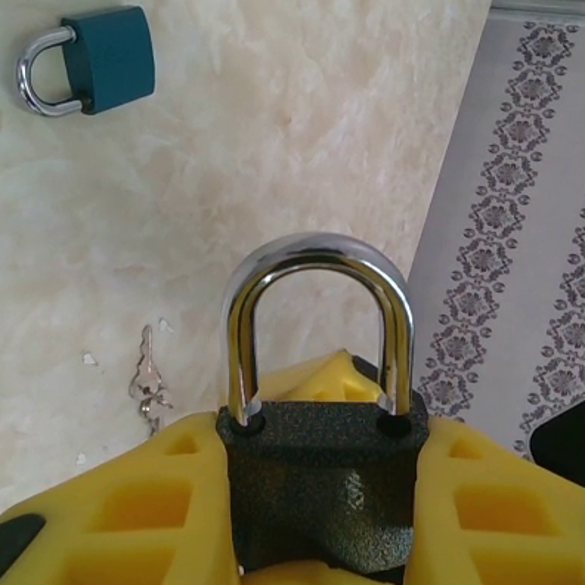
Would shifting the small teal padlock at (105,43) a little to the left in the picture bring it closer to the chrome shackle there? No
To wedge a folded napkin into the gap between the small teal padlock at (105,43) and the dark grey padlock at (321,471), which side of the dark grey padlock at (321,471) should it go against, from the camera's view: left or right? Left
